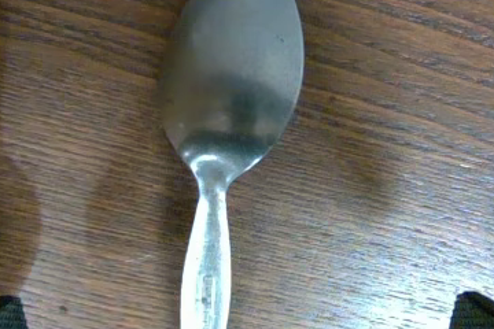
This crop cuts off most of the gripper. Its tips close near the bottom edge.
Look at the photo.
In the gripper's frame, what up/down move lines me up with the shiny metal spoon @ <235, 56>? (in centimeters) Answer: up by 5.3
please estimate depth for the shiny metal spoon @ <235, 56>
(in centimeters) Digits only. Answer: 8.6
